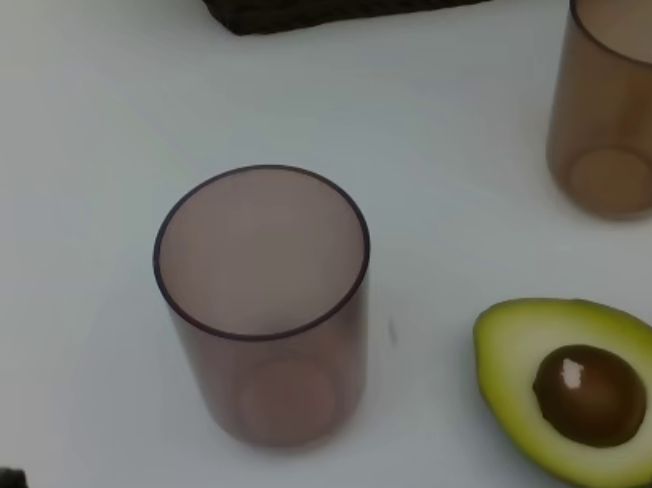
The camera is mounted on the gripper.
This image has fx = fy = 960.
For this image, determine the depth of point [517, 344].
Somewhere near 370 mm.
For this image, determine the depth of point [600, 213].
Somewhere near 436 mm.
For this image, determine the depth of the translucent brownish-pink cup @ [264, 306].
Somewhere near 396 mm.
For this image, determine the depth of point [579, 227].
Somewhere near 440 mm.
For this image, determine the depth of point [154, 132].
Somewhere near 485 mm.
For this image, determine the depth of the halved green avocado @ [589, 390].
Somewhere near 342 mm.
